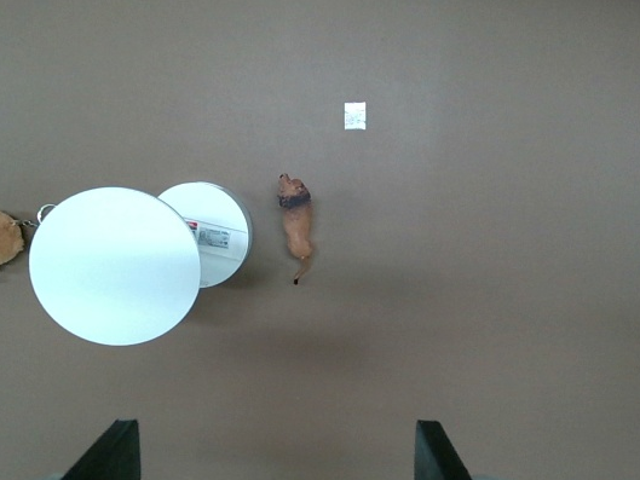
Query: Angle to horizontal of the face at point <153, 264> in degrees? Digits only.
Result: 9
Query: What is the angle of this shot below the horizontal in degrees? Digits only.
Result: 82
